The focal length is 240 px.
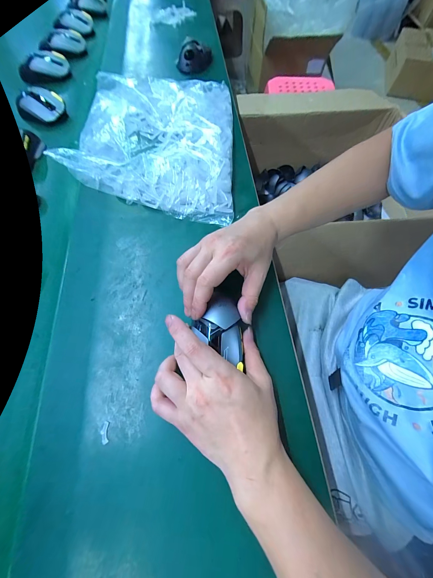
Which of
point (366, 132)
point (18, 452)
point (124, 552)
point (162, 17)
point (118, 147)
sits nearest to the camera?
point (124, 552)

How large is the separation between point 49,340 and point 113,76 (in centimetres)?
56.8

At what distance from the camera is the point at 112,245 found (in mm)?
357

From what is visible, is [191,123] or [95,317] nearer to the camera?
[95,317]

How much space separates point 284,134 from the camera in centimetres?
64.6

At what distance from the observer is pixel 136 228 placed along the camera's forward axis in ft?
1.221

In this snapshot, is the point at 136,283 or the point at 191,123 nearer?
the point at 136,283

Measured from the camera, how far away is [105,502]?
0.760 ft

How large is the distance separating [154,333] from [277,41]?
1.615 metres

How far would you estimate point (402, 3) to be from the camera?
166.0cm

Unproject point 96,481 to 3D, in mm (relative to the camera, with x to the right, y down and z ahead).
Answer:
(-120, 193, 238)

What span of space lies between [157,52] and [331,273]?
732 millimetres

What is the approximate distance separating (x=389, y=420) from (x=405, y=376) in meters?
0.053

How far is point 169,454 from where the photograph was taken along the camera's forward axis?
0.256 m

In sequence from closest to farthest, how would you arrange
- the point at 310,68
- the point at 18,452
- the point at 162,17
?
the point at 18,452 < the point at 162,17 < the point at 310,68

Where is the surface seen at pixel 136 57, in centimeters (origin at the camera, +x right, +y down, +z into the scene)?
(-20.9, -60.6, 62.2)

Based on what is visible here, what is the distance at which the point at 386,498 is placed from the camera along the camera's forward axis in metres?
0.297

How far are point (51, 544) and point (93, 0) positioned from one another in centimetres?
131.1

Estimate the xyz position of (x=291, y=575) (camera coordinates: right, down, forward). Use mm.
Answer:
(56, 215, 178)

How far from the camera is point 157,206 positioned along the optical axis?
0.384 metres

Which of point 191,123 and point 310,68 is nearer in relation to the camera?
point 191,123

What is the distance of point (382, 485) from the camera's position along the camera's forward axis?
0.983ft

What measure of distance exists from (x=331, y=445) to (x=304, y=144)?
71.9 centimetres
